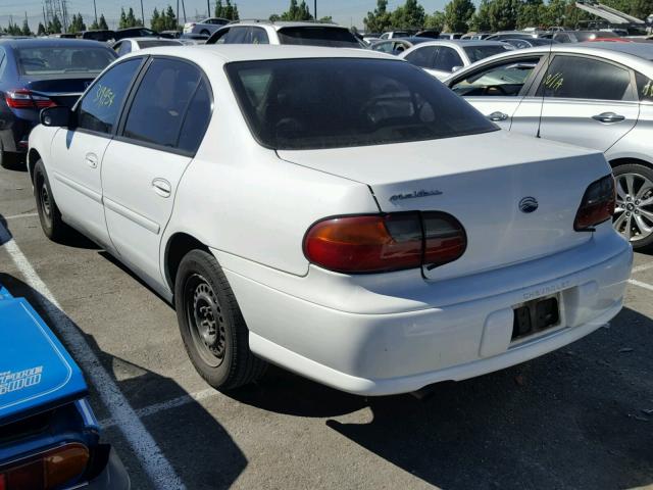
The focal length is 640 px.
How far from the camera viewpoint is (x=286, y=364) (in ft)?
8.34

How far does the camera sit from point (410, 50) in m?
11.3

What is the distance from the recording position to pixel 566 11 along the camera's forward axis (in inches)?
1982

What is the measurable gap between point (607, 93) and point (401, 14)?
61.3 m

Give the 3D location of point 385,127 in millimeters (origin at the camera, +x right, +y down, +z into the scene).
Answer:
(280, -563, 3051)

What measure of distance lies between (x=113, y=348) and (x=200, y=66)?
1.65 meters

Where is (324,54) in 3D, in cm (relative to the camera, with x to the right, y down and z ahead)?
(-1, -104, 349)

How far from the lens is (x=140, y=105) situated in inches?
147

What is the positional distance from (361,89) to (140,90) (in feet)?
4.60

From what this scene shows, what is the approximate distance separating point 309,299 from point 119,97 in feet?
7.65

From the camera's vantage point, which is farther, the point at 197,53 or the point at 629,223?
the point at 629,223

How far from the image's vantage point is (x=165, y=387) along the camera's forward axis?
323 cm

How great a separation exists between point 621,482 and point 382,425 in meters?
1.01

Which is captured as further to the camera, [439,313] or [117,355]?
[117,355]

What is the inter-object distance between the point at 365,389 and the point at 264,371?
0.81 metres

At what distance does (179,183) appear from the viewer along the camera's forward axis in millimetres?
3061

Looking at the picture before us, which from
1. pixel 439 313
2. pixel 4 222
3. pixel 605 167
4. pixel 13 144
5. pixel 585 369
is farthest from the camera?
pixel 13 144

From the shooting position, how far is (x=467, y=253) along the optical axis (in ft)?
8.00

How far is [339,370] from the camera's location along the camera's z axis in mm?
2363

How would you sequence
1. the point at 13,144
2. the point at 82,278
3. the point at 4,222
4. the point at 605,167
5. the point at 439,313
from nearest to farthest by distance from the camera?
the point at 439,313, the point at 605,167, the point at 82,278, the point at 4,222, the point at 13,144

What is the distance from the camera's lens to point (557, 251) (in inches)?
107

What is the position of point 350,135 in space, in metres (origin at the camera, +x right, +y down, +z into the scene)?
(0.11, -0.50, 2.92)

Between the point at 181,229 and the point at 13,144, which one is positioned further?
the point at 13,144
